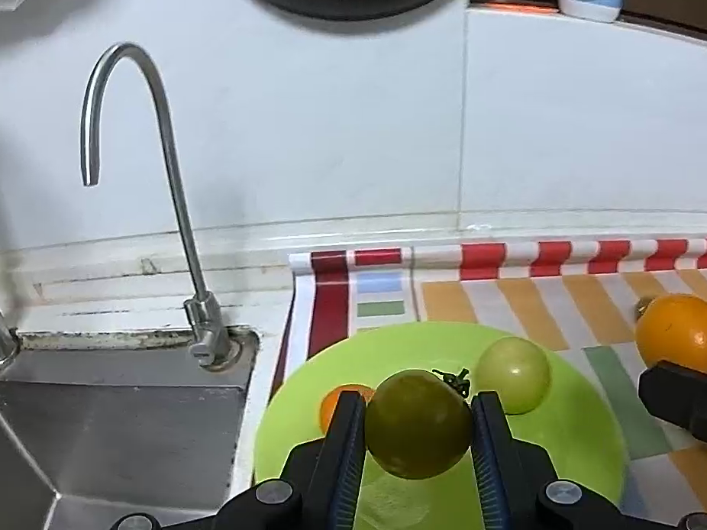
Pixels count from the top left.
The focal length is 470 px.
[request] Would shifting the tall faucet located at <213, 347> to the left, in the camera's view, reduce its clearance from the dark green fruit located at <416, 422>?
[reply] no
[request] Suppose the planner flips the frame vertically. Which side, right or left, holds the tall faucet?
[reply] left
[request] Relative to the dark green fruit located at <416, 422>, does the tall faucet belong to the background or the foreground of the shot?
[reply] the background
